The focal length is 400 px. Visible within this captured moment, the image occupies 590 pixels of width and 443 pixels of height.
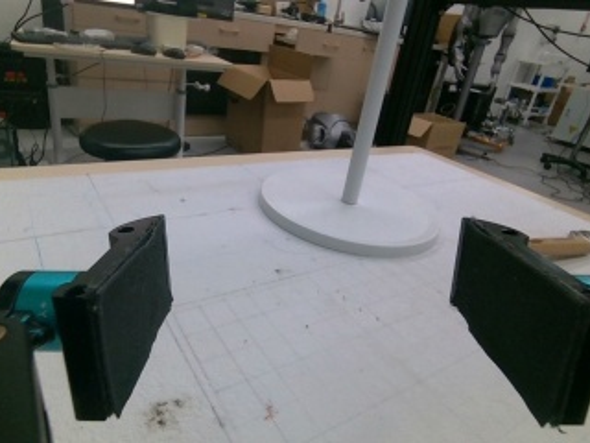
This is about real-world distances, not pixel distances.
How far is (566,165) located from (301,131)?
2.528 m

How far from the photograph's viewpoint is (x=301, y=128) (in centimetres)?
251.1

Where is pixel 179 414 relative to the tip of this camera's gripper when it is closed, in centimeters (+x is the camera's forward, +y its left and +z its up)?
(9.3, 6.4, -9.4)

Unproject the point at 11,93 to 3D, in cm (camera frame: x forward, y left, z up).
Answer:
(231.3, 171.4, 77.7)

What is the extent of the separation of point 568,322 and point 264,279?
270 mm

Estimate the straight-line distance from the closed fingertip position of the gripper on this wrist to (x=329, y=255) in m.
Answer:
0.266

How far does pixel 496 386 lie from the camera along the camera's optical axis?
264 mm

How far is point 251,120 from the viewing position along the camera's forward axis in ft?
8.071

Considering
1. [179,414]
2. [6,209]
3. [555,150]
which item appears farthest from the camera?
[555,150]

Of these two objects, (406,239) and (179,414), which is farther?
(406,239)

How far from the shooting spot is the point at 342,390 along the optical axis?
0.787 ft

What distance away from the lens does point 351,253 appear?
38.7cm

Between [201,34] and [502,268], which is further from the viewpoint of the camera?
[201,34]

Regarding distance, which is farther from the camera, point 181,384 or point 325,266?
point 325,266

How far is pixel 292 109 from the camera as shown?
2406 mm

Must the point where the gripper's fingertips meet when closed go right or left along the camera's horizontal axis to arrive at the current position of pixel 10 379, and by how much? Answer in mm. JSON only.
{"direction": "left", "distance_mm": 39}

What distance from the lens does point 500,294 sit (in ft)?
0.281

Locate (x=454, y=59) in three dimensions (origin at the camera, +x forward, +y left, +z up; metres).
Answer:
(3.588, -1.400, 1.422)

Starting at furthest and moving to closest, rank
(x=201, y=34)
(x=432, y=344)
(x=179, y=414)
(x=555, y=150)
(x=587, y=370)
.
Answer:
(x=555, y=150), (x=201, y=34), (x=432, y=344), (x=179, y=414), (x=587, y=370)

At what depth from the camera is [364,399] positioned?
23.6cm

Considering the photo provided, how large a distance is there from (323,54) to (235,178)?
2685 millimetres

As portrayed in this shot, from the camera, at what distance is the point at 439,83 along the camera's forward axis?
146.70 inches

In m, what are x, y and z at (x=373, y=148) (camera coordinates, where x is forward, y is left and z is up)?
(0.753, -0.144, 0.135)

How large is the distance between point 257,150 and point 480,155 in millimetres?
2176

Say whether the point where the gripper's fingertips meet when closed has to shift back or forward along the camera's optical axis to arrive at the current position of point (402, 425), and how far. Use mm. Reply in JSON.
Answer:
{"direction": "forward", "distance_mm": 111}

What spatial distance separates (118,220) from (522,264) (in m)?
0.361

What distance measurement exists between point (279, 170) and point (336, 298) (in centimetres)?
28.1
